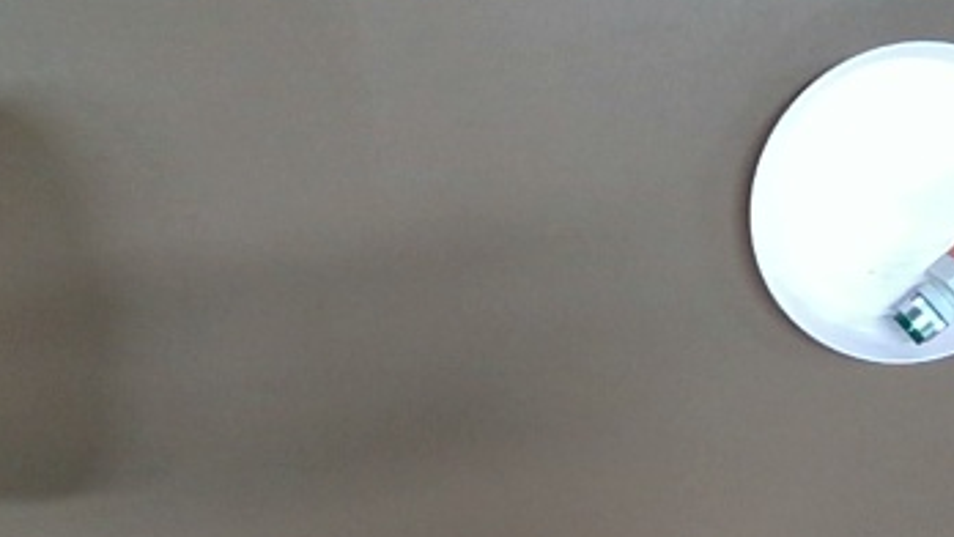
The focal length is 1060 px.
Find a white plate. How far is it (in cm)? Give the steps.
Location: (922, 146)
Edges: (912, 42), (912, 360)
Size in the image = 360 - 42 = 318 px
Physical size ≈ 18.3 cm
Distance from the camera = focal length * physical size / size in the image = 1060 * 18.3 / 318 = 61.0 cm
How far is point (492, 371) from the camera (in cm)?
65.4
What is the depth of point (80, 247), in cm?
63.7
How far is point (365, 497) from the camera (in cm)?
67.7
